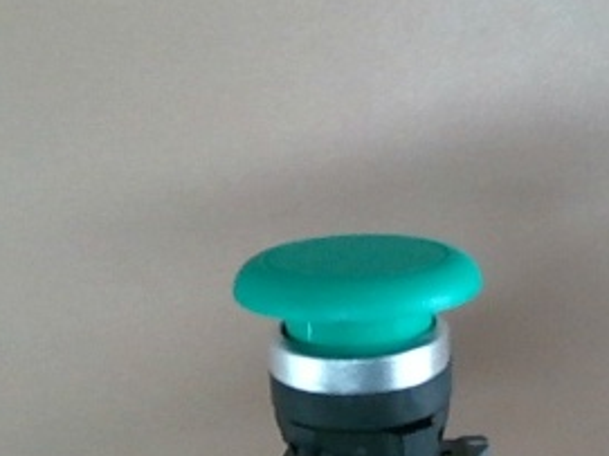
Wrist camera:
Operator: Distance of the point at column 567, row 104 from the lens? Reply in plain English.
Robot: The distance from the camera to the point at column 567, row 104 is 349 mm.
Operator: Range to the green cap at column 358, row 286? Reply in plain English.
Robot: Along the camera's viewing axis, the green cap at column 358, row 286 is 133 mm out.
